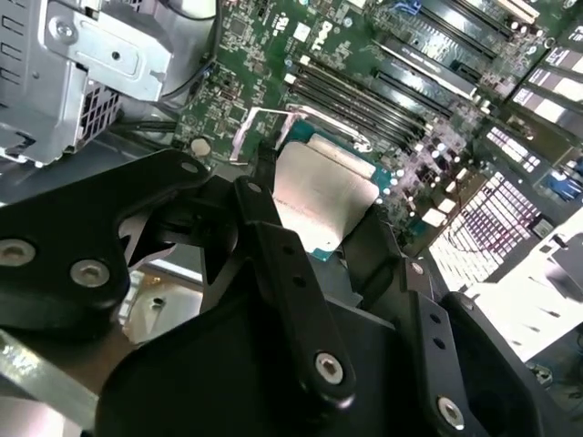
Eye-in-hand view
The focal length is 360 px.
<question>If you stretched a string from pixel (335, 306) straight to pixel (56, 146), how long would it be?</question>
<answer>26.7 centimeters.</answer>
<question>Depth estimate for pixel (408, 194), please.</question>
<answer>41.8 centimeters.</answer>
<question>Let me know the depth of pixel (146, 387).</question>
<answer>5.4 centimeters.</answer>
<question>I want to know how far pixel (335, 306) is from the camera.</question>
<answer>8.7 centimeters.</answer>
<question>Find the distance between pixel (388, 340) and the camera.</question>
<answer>8.5 centimeters.</answer>
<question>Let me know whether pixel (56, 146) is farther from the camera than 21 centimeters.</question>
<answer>Yes.</answer>
